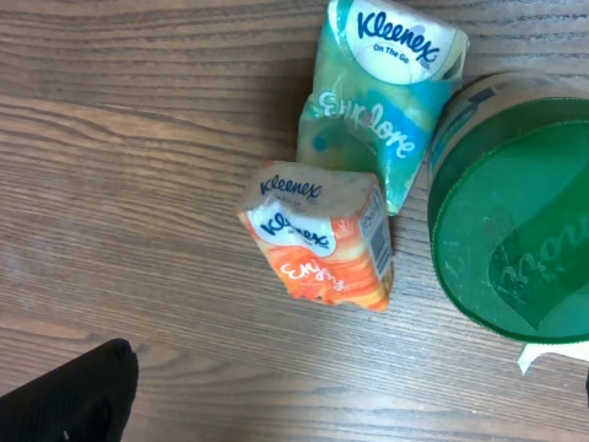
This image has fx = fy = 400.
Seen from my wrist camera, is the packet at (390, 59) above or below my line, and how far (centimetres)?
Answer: up 6.2 centimeters
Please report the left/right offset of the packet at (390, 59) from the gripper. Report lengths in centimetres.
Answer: right 1.5 centimeters
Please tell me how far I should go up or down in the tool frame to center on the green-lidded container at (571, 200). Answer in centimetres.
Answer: up 3.5 centimeters
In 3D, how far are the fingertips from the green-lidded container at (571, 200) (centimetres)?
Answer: 6.6 centimeters
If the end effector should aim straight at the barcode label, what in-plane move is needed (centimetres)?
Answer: right 1.0 centimeters, up 0.1 centimeters
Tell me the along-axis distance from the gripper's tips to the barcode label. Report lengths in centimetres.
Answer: 7.1 centimeters
